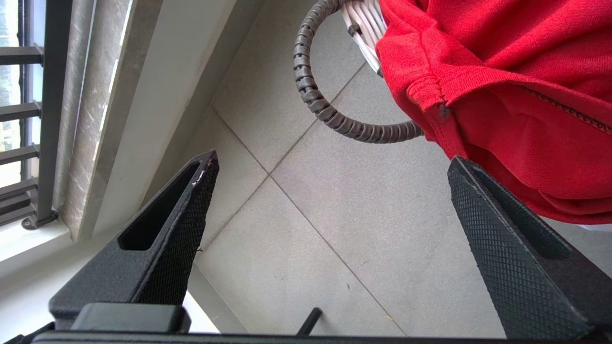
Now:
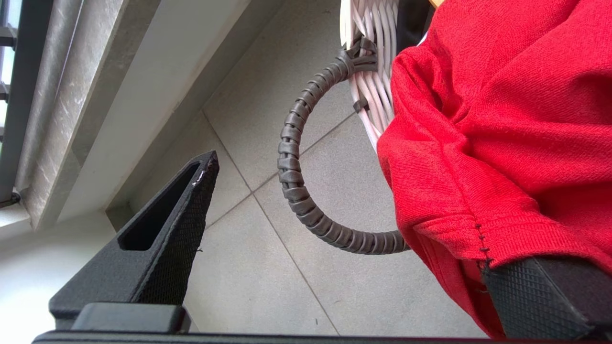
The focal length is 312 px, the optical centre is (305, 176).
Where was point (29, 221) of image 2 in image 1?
[69, 235]
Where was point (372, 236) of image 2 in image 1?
[379, 126]
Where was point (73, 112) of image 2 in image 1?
[99, 117]
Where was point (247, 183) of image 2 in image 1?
[263, 166]
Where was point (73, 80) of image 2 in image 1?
[95, 86]
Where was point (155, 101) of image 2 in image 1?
[168, 99]
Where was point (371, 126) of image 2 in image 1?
[366, 46]
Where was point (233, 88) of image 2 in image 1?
[236, 78]
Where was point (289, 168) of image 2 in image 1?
[304, 75]
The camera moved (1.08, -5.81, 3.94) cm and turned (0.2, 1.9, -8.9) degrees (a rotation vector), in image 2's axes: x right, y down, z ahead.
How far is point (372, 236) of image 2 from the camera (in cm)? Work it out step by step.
Same point in image 1: (379, 126)
Lens distortion: small
With the camera's turn undone = (379, 126) rotated by (-0.2, -1.9, 8.9) degrees = (375, 139)
Shift in y = 139 - 236 = -97 px
Pixels from centre = 139 - 176 = -37 px
Depth = (focal length * move down - pixels from centre * move ahead) / shift = (312 * (-5.81) - (-37) * 3.94) / (-97) = (-1812.72 - (-145.78)) / (-97) = -1666.94 / (-97) = 17.2 cm
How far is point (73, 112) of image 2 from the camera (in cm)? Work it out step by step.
Same point in image 1: (99, 117)
Lens distortion: small
With the camera's turn undone = (99, 117) rotated by (-0.2, -1.9, 8.9) degrees = (96, 84)
Shift in y = 84 - 112 = -28 px
Pixels from centre = 84 - 176 = -92 px
Depth = (focal length * move down - pixels from centre * move ahead) / shift = (312 * (-5.81) - (-92) * 3.94) / (-28) = (-1812.72 - (-362.48)) / (-28) = -1450.24 / (-28) = 51.8 cm
